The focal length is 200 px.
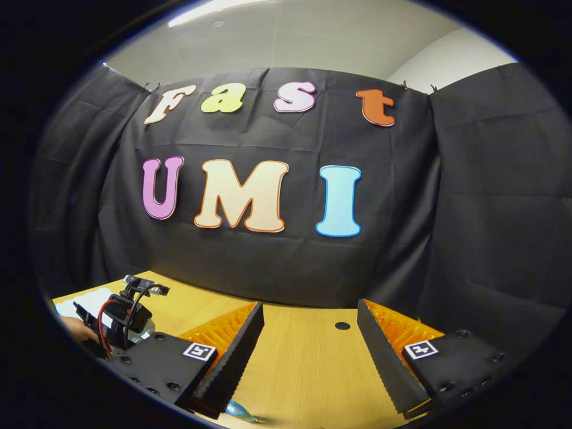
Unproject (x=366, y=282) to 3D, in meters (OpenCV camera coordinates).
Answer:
(0.339, 0.337, 0.722)

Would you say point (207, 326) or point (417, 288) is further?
point (417, 288)

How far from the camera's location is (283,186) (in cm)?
75.2

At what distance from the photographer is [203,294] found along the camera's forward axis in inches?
28.24

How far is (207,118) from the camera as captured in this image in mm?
782

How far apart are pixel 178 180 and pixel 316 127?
0.670 m

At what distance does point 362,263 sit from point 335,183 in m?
0.387

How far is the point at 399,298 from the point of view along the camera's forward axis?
0.723 metres

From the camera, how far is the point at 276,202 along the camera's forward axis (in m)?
0.744

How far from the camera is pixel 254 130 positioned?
0.773 metres

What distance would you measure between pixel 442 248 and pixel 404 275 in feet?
0.757

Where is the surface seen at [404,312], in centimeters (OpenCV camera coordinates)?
(59.2, 57.7, 71.4)

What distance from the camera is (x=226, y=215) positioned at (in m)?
0.736

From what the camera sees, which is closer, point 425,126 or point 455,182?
point 455,182

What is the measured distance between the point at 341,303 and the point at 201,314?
22.89 inches

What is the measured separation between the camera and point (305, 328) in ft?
1.847

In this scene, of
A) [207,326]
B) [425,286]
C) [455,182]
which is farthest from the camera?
[425,286]

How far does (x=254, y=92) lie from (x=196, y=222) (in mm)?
771

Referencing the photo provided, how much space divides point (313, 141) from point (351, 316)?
0.852 meters

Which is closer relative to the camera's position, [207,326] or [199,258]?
[207,326]

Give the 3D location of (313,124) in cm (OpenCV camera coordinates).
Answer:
(11.1, -46.2, 76.4)

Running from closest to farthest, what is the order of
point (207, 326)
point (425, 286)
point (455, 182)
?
point (207, 326)
point (455, 182)
point (425, 286)

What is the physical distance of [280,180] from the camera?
0.751 m
